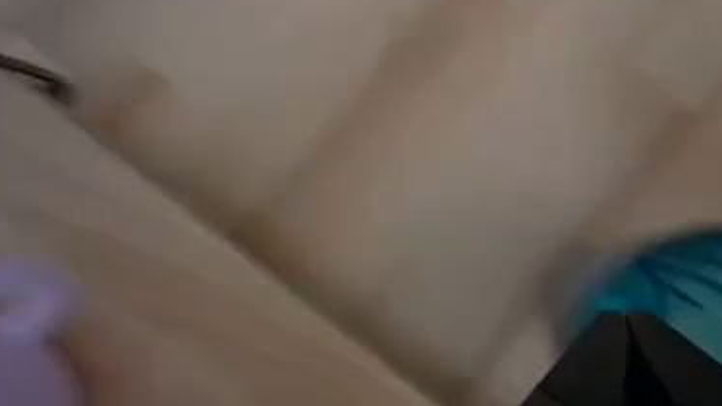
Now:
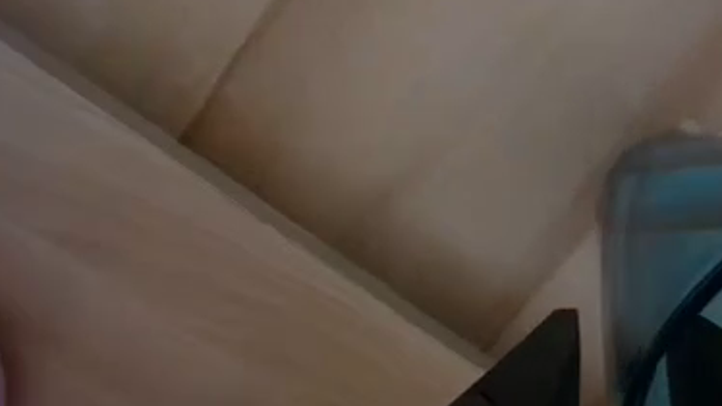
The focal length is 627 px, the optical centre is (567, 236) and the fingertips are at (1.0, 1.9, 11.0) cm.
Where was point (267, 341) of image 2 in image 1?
[289, 398]
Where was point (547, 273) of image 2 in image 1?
[498, 358]
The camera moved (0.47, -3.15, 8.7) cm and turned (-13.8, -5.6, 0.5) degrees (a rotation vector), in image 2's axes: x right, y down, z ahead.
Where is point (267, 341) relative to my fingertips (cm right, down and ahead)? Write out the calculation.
Match in image 1: (289, 398)
Lens distortion: small
With the camera's turn undone = (289, 398) rotated by (13.8, 5.6, -0.5) degrees = (368, 242)
Disparity in x = 368 - 267 = 101 px
Pixels from centre = 368 - 567 = -199 px
Depth = (focal length * move right - pixels from centre * move ahead) / disparity = (627 * 0.47 - (-199) * 8.7) / 101 = (294.69 - (-1731.3)) / 101 = 2025.99 / 101 = 20.1 cm
Right of the camera = (x - centre x) * depth / focal length = (267 - 567) * 20.1 / 627 = -9.6 cm
Down from the camera = (y - centre y) * depth / focal length = (341 - 236) * 20.1 / 627 = 3.4 cm
From the fingertips = (right, down, depth) - fingertips = (-9.6, 3.4, 20.1) - (1.0, 1.9, 11.0) = (-10.6, 1.5, 9.1) cm
Between the fingers? no
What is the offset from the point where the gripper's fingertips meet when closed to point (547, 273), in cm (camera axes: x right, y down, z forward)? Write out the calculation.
Match in image 1: (498, 358)
Lens distortion: small
With the camera's turn undone = (498, 358) rotated by (13.8, 5.6, -0.5) degrees = (561, 205)
Disparity in y = 205 - 273 = -68 px
Pixels from centre = 205 - 236 = -31 px
Depth = (focal length * move down - pixels from centre * move ahead) / disparity = (627 * (-3.15) - (-31) * 8.7) / (-68) = (-1975.05 - (-269.7)) / (-68) = -1705.35 / (-68) = 25.1 cm
Right of the camera = (x - centre x) * depth / focal length = (547 - 567) * 25.1 / 627 = -0.8 cm
Down from the camera = (y - centre y) * depth / focal length = (273 - 236) * 25.1 / 627 = 1.5 cm
From the fingertips = (right, down, depth) - fingertips = (-0.8, 1.5, 25.1) - (1.0, 1.9, 11.0) = (-1.8, -0.4, 14.1) cm
Between the fingers? no
